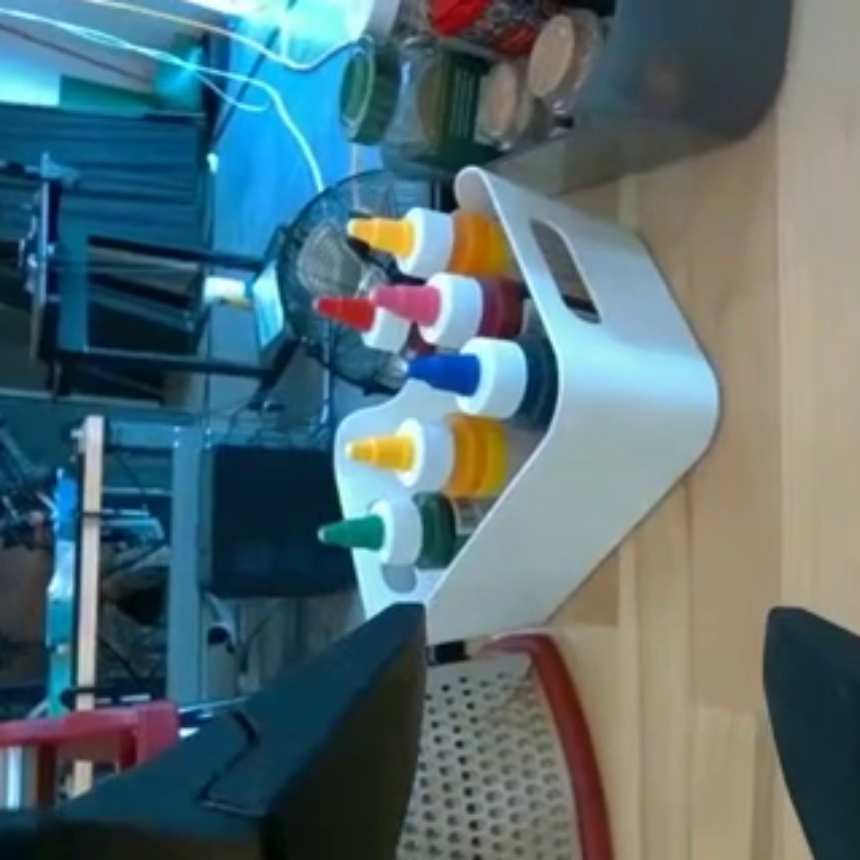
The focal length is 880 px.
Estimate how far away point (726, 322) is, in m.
0.34
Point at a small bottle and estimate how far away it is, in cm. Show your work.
Position in the image: (500, 376)
Edges: (430, 384), (556, 384)
Apparent span = 556 − 430 = 126 px
Real span ≈ 4.4 cm
Distance = focal length × real span ÷ apparent span = 880 × 4.4 ÷ 126 = 30.7 cm
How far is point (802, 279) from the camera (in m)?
0.31
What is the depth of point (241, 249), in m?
4.32
